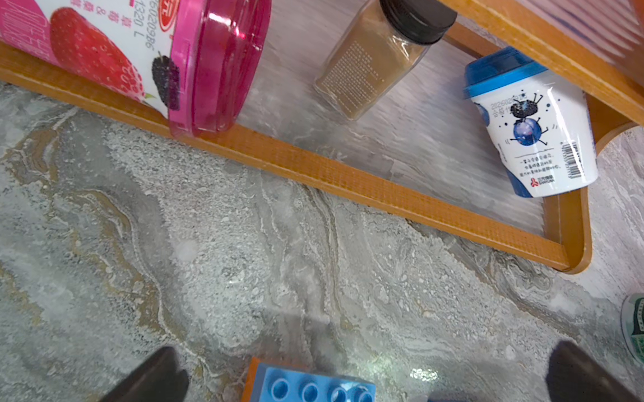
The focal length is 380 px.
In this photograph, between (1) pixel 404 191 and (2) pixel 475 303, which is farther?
(2) pixel 475 303

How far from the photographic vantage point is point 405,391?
0.889 ft

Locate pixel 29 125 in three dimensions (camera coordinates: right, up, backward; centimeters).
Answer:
(-15.5, 4.0, -22.0)

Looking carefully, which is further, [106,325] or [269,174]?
[269,174]

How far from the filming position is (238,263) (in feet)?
0.808

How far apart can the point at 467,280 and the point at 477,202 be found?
61 mm

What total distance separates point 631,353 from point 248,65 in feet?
1.425

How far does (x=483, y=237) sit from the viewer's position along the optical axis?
28.9 centimetres

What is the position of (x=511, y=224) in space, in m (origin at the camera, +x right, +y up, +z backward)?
(0.173, -0.020, -0.329)

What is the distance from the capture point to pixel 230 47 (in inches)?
6.61

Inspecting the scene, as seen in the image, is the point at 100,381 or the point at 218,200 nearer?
the point at 100,381

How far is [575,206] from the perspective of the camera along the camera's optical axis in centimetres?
32.1

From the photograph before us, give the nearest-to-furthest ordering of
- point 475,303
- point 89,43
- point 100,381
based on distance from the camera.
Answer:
point 89,43 → point 100,381 → point 475,303

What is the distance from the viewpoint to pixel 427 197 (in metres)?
0.281

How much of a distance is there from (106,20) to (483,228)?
0.272m

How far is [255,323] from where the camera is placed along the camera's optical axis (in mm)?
244

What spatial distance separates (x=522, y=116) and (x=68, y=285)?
303mm

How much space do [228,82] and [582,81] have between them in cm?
16.9

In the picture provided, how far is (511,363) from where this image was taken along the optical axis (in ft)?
1.008

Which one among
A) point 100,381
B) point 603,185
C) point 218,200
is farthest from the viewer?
point 603,185

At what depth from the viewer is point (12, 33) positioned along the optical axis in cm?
18.0

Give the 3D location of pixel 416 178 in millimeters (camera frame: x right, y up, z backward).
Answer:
(79, 18, -302)
